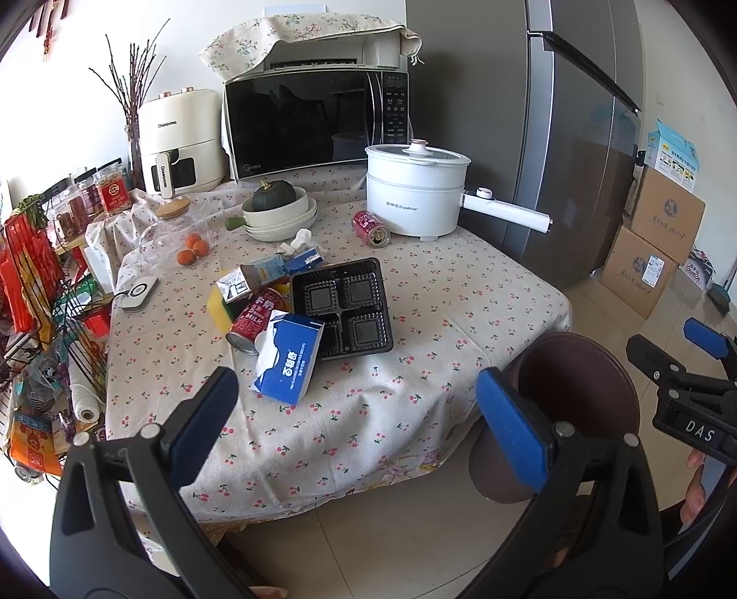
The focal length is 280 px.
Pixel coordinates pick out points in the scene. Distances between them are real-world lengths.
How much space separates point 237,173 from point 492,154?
2.064 feet

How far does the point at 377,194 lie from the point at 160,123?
57.4 cm

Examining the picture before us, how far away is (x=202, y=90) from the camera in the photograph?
1.622ft

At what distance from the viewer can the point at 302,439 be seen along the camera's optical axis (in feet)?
0.83

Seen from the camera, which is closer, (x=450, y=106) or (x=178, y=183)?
(x=178, y=183)

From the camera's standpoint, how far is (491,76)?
0.50 m

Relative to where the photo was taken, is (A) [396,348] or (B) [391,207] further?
(B) [391,207]

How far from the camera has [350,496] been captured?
442 mm

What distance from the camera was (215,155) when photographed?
0.62 meters

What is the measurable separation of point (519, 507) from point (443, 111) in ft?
3.46

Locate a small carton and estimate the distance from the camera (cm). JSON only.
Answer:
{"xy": [254, 279], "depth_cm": 34.2}

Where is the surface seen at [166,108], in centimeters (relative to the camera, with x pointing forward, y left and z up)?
(46.5, 46.1, 44.3)

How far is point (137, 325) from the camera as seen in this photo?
0.38m

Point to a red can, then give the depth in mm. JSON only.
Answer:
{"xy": [251, 320], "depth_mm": 329}

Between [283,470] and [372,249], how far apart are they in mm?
423

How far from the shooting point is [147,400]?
27.3 cm

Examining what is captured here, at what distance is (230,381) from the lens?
101 mm

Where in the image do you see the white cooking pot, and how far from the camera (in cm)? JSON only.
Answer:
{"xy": [415, 189], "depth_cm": 51.4}

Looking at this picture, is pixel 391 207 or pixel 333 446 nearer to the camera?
pixel 333 446

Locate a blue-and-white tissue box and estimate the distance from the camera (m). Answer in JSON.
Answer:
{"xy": [288, 357], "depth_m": 0.299}

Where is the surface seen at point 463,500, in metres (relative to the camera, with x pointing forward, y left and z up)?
(0.418, -0.213, -0.417)

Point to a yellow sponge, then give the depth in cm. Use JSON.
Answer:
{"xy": [217, 307], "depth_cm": 34.0}
